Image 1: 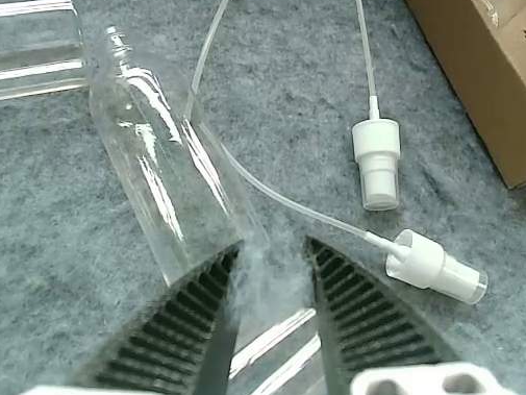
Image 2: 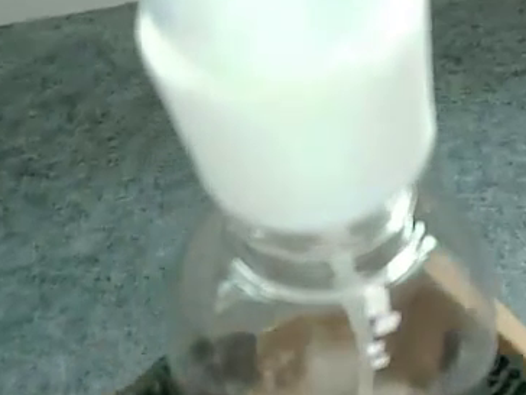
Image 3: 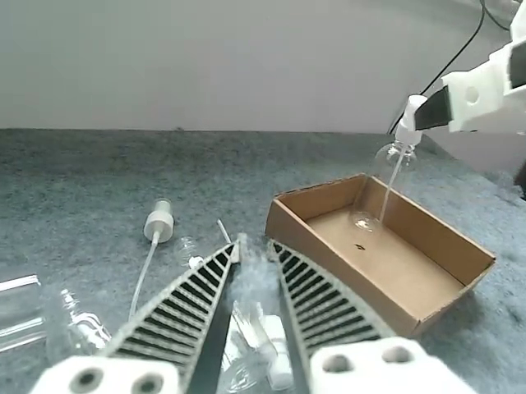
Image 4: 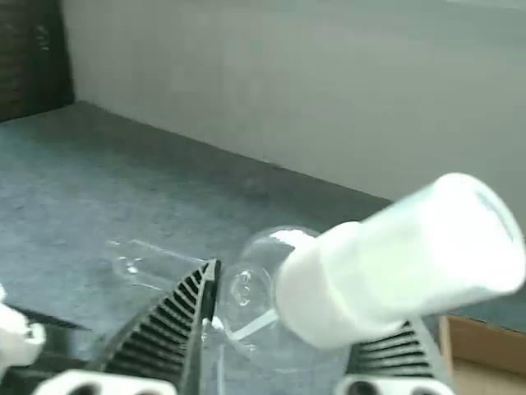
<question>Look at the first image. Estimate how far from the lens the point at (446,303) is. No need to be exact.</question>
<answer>22 cm</answer>
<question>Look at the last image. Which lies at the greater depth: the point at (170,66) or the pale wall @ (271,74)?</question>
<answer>the point at (170,66)</answer>
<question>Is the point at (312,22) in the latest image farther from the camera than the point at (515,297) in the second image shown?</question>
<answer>yes</answer>
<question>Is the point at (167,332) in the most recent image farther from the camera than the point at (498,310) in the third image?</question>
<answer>no</answer>
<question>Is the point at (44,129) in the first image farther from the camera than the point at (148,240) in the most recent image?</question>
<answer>no</answer>
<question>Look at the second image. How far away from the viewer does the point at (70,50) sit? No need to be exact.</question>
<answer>28 cm</answer>
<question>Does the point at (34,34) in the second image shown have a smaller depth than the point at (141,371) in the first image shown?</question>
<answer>no</answer>
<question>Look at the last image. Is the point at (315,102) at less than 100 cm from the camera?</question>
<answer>yes</answer>
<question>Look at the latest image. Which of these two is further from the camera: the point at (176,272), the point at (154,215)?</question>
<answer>the point at (154,215)</answer>
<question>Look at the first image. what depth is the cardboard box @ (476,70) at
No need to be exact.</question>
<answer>25 cm</answer>
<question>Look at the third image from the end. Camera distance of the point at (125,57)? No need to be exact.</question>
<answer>27 cm</answer>
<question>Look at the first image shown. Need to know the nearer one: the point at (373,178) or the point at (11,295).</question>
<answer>the point at (11,295)</answer>
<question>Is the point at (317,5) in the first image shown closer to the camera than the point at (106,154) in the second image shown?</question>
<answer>no</answer>
